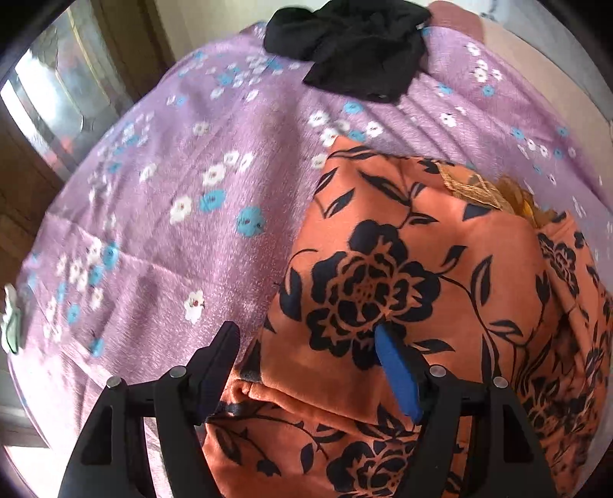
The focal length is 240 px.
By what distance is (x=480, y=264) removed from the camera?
0.383 feet

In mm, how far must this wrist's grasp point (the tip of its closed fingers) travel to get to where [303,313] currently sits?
24

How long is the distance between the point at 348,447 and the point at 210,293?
12.0cm

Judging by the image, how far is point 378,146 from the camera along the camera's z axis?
0.619ft

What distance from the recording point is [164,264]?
148 mm

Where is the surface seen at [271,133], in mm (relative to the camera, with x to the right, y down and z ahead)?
(-31, -117, 188)

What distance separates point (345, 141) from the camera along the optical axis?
15.0 centimetres

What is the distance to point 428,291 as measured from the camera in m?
0.116

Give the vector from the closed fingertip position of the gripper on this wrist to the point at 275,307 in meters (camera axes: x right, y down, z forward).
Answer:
(-0.014, -0.013, -0.016)

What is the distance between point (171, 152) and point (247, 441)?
269 mm

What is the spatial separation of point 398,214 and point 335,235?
0.043 m

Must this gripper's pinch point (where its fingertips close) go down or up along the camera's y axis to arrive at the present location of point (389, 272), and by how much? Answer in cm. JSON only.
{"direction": "up", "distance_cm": 3.0}

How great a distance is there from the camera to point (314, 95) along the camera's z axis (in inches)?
9.03

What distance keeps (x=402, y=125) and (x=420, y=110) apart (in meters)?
0.053

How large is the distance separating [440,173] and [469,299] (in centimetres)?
10.9

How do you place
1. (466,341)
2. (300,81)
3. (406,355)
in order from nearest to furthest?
(406,355), (466,341), (300,81)

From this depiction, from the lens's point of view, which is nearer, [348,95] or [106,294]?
[106,294]

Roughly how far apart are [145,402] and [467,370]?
15.7cm

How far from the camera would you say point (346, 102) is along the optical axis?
8.72 inches

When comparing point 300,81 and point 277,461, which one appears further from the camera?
point 300,81

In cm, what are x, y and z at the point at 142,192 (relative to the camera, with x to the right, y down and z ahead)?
(-16.1, -7.0, 18.5)

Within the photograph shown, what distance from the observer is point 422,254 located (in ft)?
0.397

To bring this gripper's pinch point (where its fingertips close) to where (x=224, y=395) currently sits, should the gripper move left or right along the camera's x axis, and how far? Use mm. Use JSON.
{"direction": "left", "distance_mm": 41}

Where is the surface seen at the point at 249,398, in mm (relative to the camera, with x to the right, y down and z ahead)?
(-27, 66, 100)

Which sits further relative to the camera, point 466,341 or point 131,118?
point 131,118

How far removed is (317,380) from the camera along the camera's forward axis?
0.096 m

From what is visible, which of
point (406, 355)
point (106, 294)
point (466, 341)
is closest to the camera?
point (406, 355)
